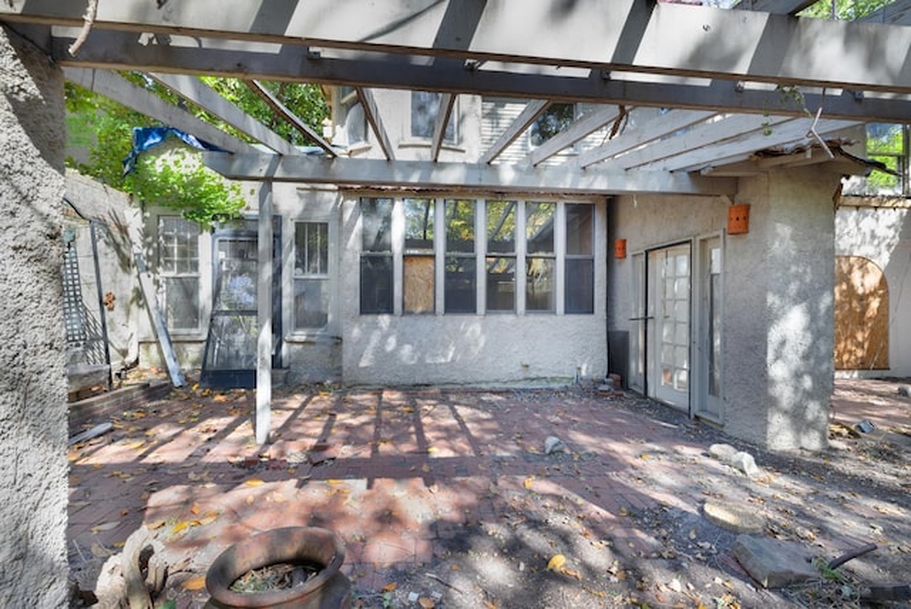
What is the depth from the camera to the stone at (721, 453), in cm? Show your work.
Edge pixels: (708, 450), (738, 450)
Actual size across the view ≈ 29.1 cm
Size in the image = 738 − 708 = 30 px
Focal length ≈ 430 px
Depth = focal length × actual size / size in the image = 430 × 29.1 / 30 = 417.1 cm
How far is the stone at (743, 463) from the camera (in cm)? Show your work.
Edge pixels: (732, 455), (758, 472)
Actual size across the view ≈ 27.5 cm
Size in the image = √((758 − 732)² + (472 − 455)²) = 31 px
Depth = focal length × actual size / size in the image = 430 × 27.5 / 31 = 381.5 cm
